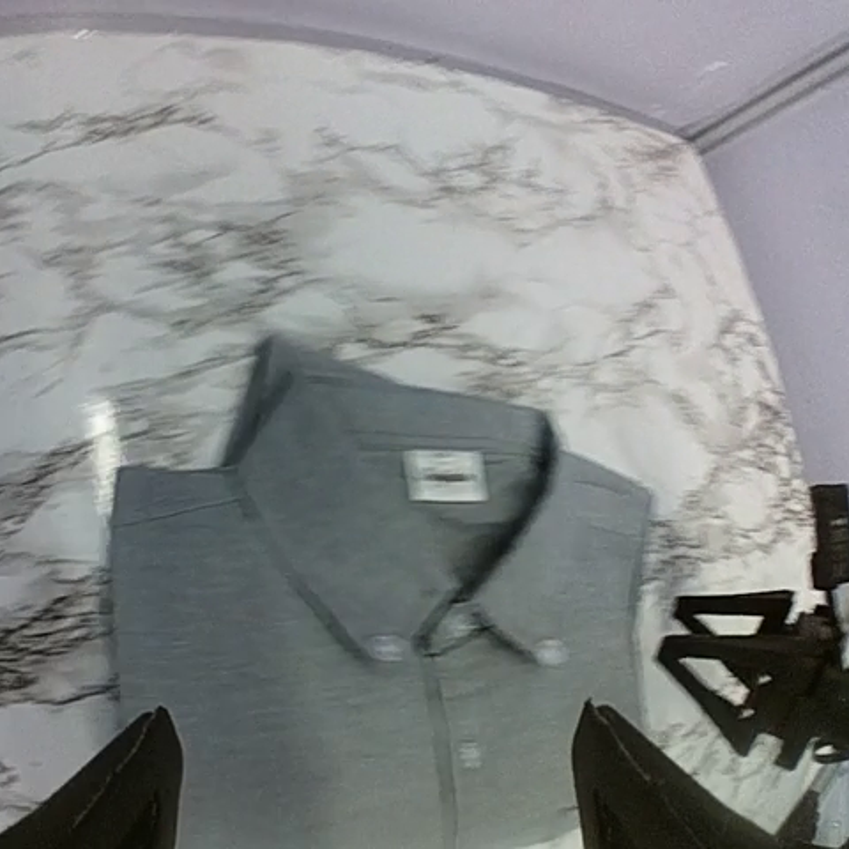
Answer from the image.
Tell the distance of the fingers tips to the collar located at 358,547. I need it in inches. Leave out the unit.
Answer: 5.4
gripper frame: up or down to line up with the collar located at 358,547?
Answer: down
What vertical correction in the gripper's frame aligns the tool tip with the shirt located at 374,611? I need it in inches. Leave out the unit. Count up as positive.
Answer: -2.7
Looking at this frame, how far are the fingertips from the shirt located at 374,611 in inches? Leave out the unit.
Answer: 5.2
